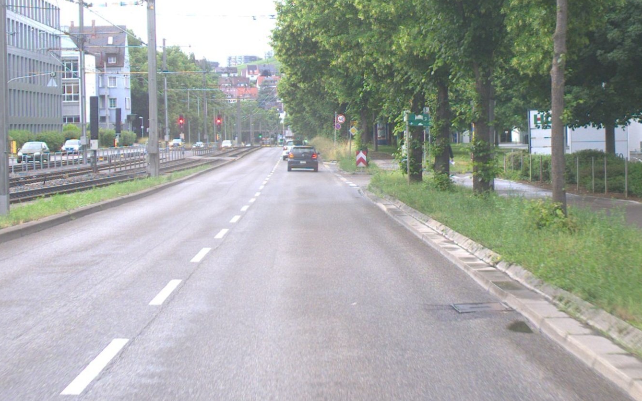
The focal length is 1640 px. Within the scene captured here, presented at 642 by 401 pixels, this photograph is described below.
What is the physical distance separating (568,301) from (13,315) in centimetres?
497

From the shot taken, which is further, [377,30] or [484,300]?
[377,30]

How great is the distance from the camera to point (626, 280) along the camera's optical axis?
14.8 metres

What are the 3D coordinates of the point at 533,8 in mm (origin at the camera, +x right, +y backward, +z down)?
(3955, -30578, -3557)

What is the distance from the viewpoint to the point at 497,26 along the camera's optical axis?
3274cm

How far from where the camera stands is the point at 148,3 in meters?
63.4

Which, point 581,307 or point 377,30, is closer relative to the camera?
point 581,307

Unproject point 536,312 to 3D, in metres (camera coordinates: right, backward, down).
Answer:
(1.93, -14.80, 1.00)

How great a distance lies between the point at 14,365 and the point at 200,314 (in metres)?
3.79

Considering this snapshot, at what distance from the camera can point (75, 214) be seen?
110ft

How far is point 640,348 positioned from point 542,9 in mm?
19595

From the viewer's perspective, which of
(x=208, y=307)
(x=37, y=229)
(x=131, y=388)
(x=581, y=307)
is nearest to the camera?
(x=131, y=388)

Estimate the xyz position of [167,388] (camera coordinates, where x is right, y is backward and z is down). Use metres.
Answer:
(-0.96, -10.31, 1.17)

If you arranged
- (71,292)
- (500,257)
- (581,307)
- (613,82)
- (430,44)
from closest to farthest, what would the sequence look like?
(581,307) → (71,292) → (500,257) → (430,44) → (613,82)

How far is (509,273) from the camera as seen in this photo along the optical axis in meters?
18.3

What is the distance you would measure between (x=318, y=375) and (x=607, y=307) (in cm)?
336

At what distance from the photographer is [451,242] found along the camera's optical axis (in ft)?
79.5

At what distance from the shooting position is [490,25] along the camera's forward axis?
1280 inches

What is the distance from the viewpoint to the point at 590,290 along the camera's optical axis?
546 inches

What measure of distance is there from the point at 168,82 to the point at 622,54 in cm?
2647

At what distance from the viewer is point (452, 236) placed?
26.1 meters

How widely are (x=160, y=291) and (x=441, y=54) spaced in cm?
2437

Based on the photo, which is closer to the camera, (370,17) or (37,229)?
(37,229)
